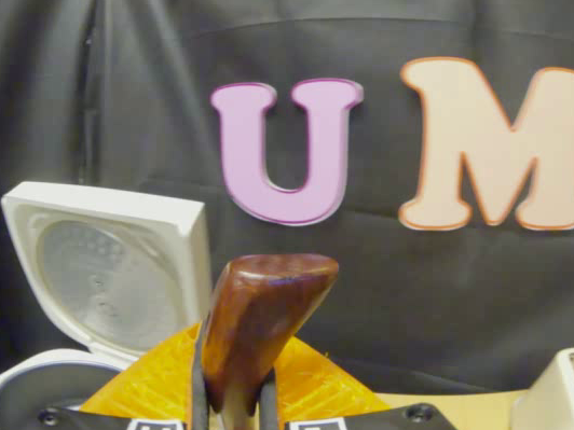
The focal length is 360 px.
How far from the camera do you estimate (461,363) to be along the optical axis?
1.935 ft

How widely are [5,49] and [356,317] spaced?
892 millimetres

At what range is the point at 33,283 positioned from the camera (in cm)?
28.0

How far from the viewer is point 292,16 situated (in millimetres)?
519

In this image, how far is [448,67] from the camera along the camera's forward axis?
459 mm

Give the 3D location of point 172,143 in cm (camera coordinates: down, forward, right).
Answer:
(-16.4, 66.5, -23.3)

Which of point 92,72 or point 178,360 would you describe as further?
point 92,72

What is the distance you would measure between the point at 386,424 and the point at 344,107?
1.765 feet

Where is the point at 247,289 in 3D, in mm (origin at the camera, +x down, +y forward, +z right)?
(20, 80, -9)

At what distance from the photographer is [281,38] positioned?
1.773 ft

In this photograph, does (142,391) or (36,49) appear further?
(36,49)

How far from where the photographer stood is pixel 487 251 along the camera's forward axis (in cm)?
52.6

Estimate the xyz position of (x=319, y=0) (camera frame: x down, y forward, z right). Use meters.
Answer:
(-0.420, 0.496, 0.075)

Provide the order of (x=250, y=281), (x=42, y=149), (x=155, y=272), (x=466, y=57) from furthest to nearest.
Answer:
(x=42, y=149), (x=466, y=57), (x=155, y=272), (x=250, y=281)

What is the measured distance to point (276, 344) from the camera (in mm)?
91

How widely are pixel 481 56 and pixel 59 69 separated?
0.803 meters

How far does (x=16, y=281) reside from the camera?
0.515 m

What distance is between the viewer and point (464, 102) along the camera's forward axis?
469 mm

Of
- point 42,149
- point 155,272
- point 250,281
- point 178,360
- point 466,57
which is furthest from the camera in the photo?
point 42,149

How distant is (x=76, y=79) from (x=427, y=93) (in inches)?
26.80

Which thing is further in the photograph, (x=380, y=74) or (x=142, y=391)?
(x=380, y=74)

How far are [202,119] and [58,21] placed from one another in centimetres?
42.2

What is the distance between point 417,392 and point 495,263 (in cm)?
36.7
